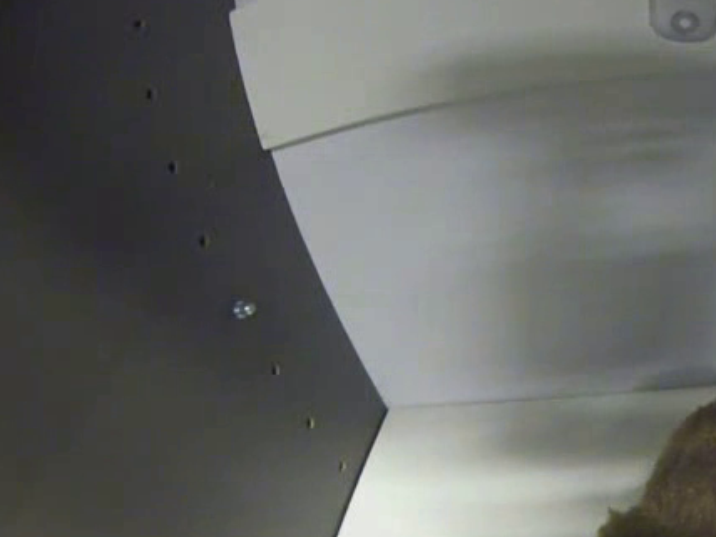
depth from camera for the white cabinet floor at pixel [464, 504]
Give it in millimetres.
207

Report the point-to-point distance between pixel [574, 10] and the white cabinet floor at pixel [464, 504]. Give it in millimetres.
217

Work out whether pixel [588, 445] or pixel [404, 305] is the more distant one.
pixel [404, 305]

